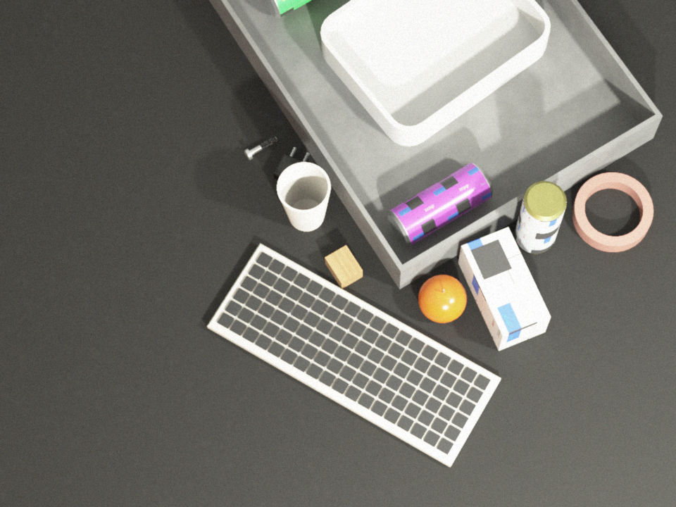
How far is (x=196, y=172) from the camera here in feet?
7.160

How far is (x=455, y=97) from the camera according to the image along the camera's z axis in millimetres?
2204

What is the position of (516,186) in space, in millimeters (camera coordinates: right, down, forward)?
(236, -88, 2165)

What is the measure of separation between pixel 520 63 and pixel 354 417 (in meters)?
0.525

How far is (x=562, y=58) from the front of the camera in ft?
7.294

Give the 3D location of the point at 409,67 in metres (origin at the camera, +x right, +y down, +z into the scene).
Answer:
(0.097, -0.252, 2.219)

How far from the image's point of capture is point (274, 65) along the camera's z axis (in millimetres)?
2227

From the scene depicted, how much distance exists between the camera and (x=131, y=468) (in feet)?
6.746

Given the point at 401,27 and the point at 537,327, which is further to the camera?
the point at 401,27

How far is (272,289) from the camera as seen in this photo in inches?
83.22

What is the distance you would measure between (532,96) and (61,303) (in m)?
0.684

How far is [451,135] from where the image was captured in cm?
219.0

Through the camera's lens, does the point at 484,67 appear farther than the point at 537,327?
Yes

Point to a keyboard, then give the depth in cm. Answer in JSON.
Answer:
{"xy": [355, 354], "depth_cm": 208.1}

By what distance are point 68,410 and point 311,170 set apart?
1.425ft

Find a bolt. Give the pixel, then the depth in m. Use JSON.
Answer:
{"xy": [259, 148], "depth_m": 2.180}

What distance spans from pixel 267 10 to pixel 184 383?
53.6 cm

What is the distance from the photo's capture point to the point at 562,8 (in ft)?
7.272
